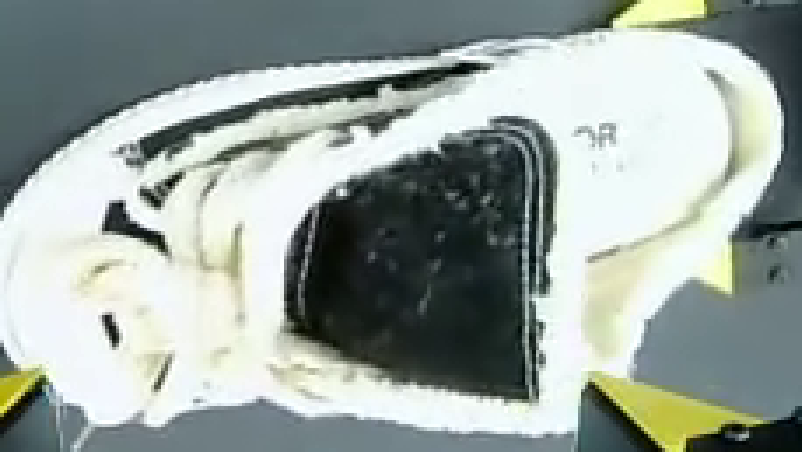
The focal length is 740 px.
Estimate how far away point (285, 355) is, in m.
0.166
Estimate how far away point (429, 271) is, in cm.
15.4
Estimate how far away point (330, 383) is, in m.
0.166
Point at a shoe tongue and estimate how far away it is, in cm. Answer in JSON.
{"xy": [422, 264], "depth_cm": 15.5}
